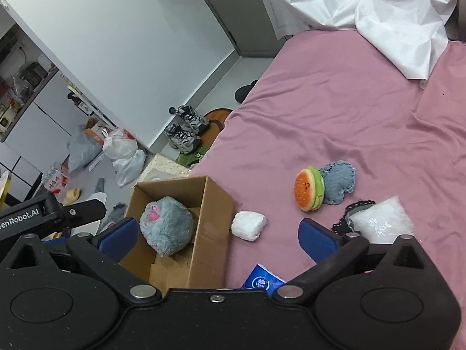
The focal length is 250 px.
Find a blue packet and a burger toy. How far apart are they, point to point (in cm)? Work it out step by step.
Blue packet: pixel (262, 279), depth ~ 28.9 cm
Burger toy: pixel (308, 188), depth ~ 30.9 cm
Offset in the image plane ~ 12.9 cm
Depth offset = 30.9 - 28.9 = 2.0 cm
Distance = sqrt(offset in the image plane**2 + depth offset**2) = sqrt(12.9**2 + 2.0**2) = 13.1 cm
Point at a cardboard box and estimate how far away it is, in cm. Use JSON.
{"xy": [210, 202], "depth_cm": 33.5}
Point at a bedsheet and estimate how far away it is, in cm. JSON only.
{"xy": [361, 125], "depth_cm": 35.0}
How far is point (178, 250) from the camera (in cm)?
40.6
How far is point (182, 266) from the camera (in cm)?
38.5
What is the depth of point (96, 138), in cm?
171.5
